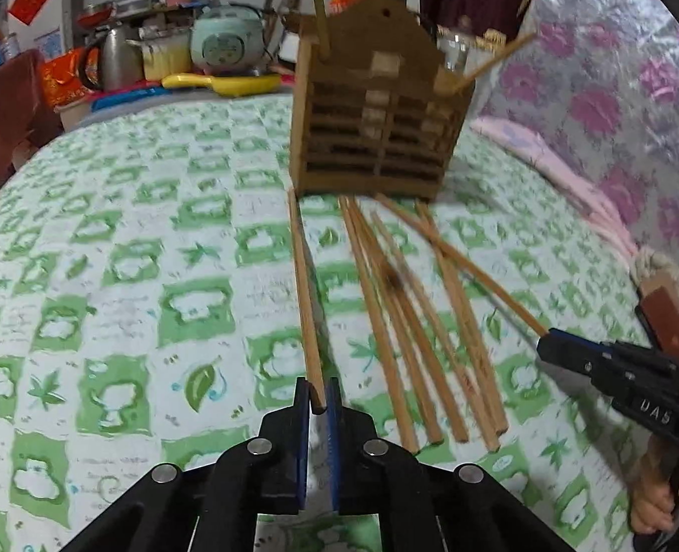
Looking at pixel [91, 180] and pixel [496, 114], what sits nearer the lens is pixel [91, 180].
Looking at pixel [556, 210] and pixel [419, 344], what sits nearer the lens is pixel [419, 344].
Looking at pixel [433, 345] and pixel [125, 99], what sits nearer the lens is pixel [433, 345].
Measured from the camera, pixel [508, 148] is 53.5 centimetres away.
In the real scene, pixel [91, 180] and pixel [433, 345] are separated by 36.1 centimetres, point to point.
